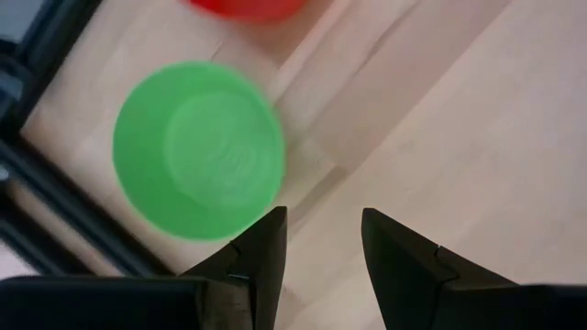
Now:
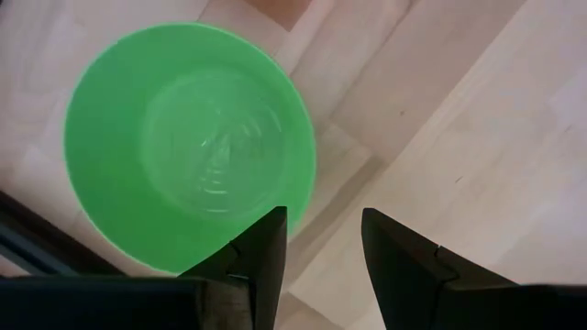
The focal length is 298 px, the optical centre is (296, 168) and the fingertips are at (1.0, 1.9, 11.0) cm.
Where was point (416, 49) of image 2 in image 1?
[375, 87]
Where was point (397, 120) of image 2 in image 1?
[358, 140]
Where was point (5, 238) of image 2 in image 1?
[62, 205]
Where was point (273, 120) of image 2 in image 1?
[262, 134]
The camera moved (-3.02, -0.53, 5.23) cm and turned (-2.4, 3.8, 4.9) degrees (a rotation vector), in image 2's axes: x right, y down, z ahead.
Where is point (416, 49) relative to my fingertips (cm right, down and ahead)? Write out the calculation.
Match in image 1: (375, 87)
Lens distortion: small
Without the rotation = (375, 87) rotated by (2.4, -3.8, -4.9) degrees = (347, 69)
Parallax in x = 347 - 416 = -69 px
Pixels from centre = 347 - 296 = 51 px
Depth = (focal length * move right - pixels from centre * move ahead) / parallax = (298 * (-3.02) - 51 * 5.23) / (-69) = (-899.96 - 266.73) / (-69) = -1166.69 / (-69) = 16.9 cm
Right of the camera: about 7.0 cm
Down from the camera: about -6.9 cm
From the fingertips = (right, down, depth) - fingertips = (7.0, -6.9, 16.9) - (1.0, 1.9, 11.0) = (6.0, -8.8, 5.9) cm
Would the fingertips close on that exact spot? no
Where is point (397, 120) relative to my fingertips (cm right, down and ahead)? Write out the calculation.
Match in image 1: (358, 140)
Lens distortion: small
Without the rotation = (358, 140) rotated by (2.4, -3.8, -4.9) degrees = (335, 123)
Parallax in x = 335 - 397 = -62 px
Pixels from centre = 335 - 296 = 39 px
Depth = (focal length * move right - pixels from centre * move ahead) / parallax = (298 * (-3.02) - 39 * 5.23) / (-62) = (-899.96 - 203.97) / (-62) = -1103.93 / (-62) = 17.8 cm
Right of the camera = (x - centre x) * depth / focal length = (397 - 296) * 17.8 / 298 = 6.0 cm
Down from the camera = (y - centre y) * depth / focal length = (120 - 168) * 17.8 / 298 = -2.9 cm
From the fingertips = (right, down, depth) - fingertips = (6.0, -2.9, 17.8) - (1.0, 1.9, 11.0) = (5.0, -4.8, 6.8) cm
Would the fingertips close on that exact spot? no
